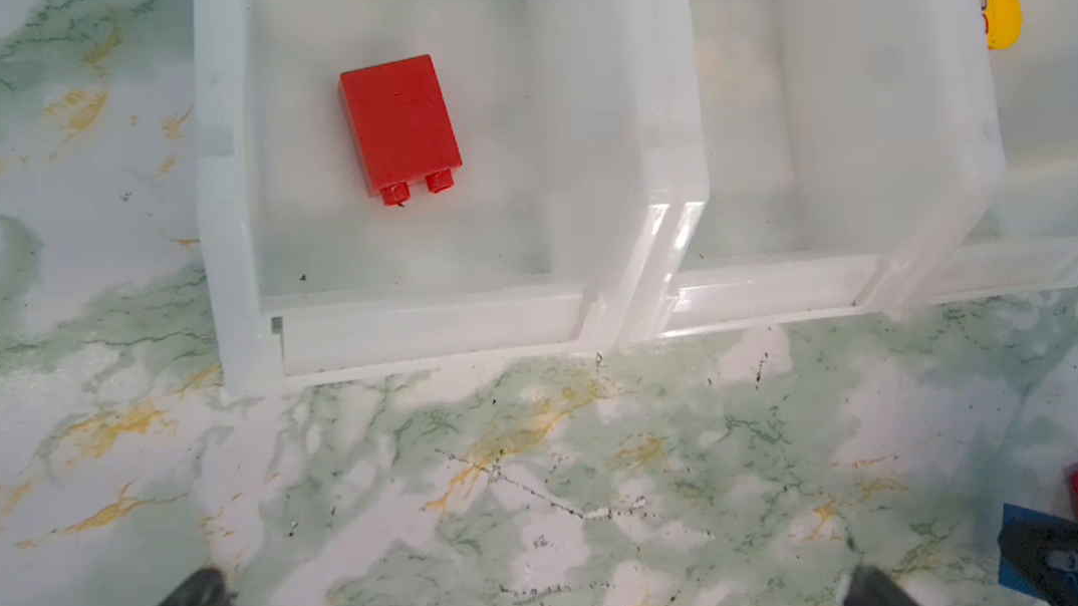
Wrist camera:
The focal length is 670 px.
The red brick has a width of 3.2cm.
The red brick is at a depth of 22.6cm.
